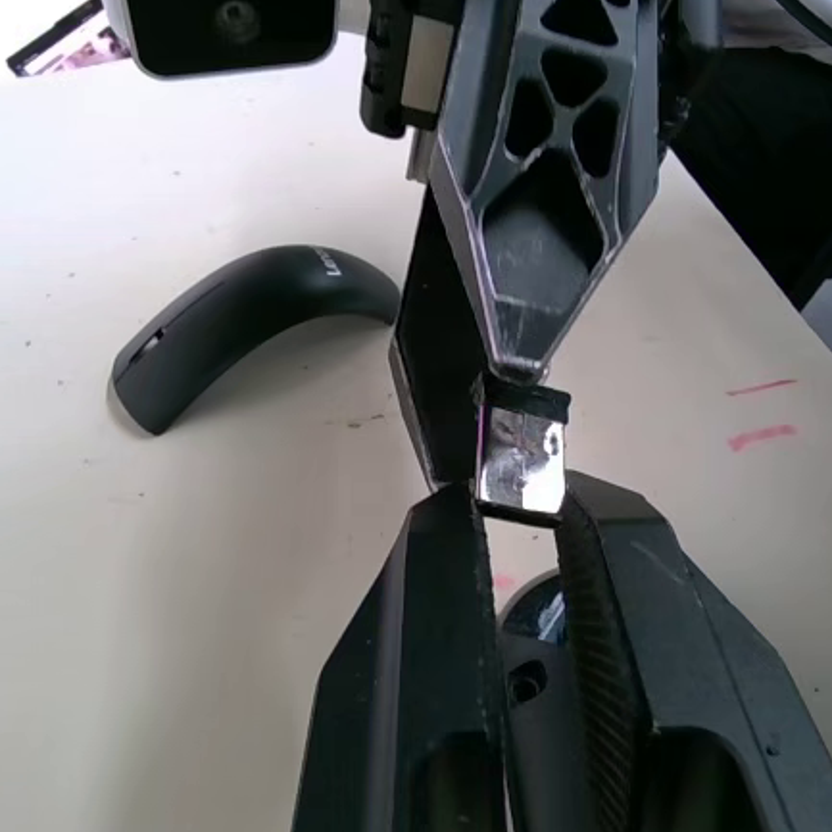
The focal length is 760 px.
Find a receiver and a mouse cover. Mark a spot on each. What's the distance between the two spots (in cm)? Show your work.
Receiver: pixel (519, 467), depth ≈ 9.3 cm
Mouse cover: pixel (244, 329), depth ≈ 27.0 cm
Gap across the image ≈ 9.0 cm
Depth gap = 27.0 - 9.3 = 17.7 cm
Distance = √(gap across the image² + depth gap²) = √(9.0² + 17.7²) = 19.9 cm
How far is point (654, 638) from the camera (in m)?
0.07
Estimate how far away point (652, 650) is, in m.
0.07
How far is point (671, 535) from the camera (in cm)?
7.9
